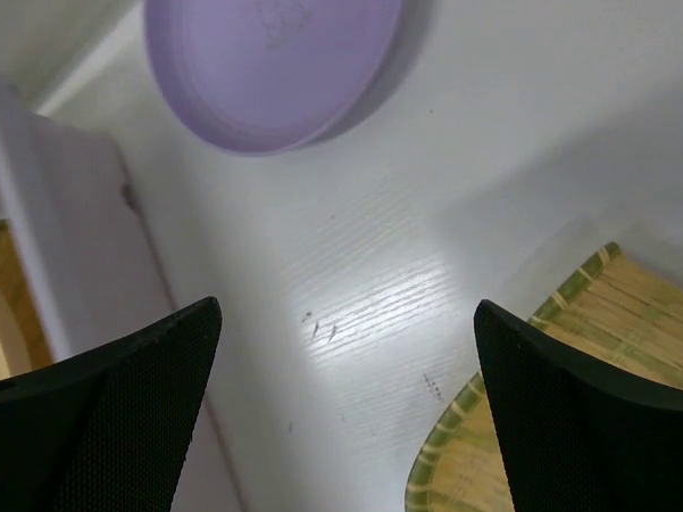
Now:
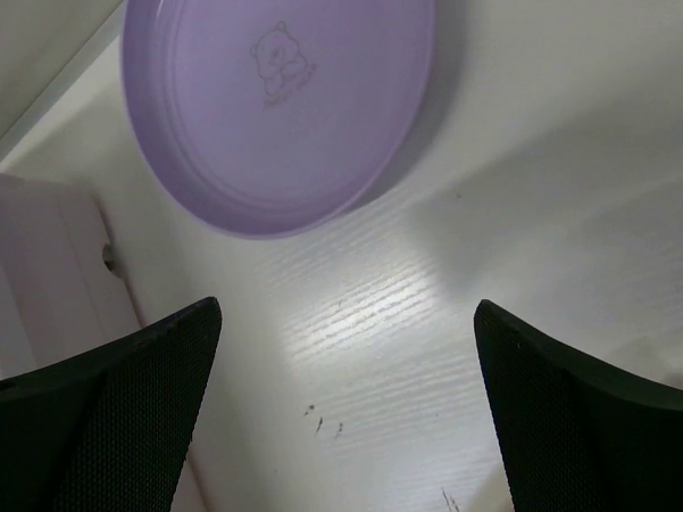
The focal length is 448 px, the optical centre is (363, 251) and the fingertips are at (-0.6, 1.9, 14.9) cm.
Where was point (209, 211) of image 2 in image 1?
[218, 137]
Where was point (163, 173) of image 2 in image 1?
[179, 109]
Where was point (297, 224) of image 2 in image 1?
[291, 141]
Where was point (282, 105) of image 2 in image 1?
[282, 46]
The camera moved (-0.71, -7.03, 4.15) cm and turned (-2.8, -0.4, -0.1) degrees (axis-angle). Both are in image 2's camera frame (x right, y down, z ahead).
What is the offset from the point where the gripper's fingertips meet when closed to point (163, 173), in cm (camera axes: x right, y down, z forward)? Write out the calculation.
Match in image 1: (179, 109)
Lens distortion: small
With the camera's turn undone = (179, 109) rotated by (2.8, 0.4, 0.1) degrees = (180, 85)
Shift in y = 85 - 173 = -88 px
Pixels from centre = 85 - 251 = -166 px
Depth = (focal length · move down - pixels from centre · move ahead) / shift = (448 · (-7.03) - (-166) · 4.15) / (-88) = (-3149.44 - (-688.9)) / (-88) = -2460.54 / (-88) = 28.0 cm
Right of the camera = (x - centre x) · depth / focal length = (163 - 363) · 28.0 / 448 = -12.5 cm
Down from the camera = (y - centre y) · depth / focal length = (173 - 251) · 28.0 / 448 = -4.9 cm
Offset = (right, down, depth) - fingertips = (-12.5, -4.9, 28.0) - (-0.6, 1.9, 14.9) = (-11.9, -6.8, 13.1) cm
Would the fingertips close on that exact spot? no
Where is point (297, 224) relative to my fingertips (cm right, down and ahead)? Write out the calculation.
Match in image 1: (291, 141)
Lens distortion: small
With the camera's turn undone = (291, 141) rotated by (2.8, 0.4, 0.1) degrees = (293, 117)
Shift in y = 117 - 224 = -107 px
Pixels from centre = 117 - 251 = -134 px
Depth = (focal length · move down - pixels from centre · move ahead) / shift = (448 · (-7.03) - (-134) · 4.15) / (-107) = (-3149.44 - (-556.1)) / (-107) = -2593.34 / (-107) = 24.2 cm
Right of the camera = (x - centre x) · depth / focal length = (297 - 363) · 24.2 / 448 = -3.6 cm
Down from the camera = (y - centre y) · depth / focal length = (224 - 251) · 24.2 / 448 = -1.5 cm
Offset = (right, down, depth) - fingertips = (-3.6, -1.5, 24.2) - (-0.6, 1.9, 14.9) = (-3.0, -3.4, 9.3) cm
Would the fingertips close on that exact spot? no
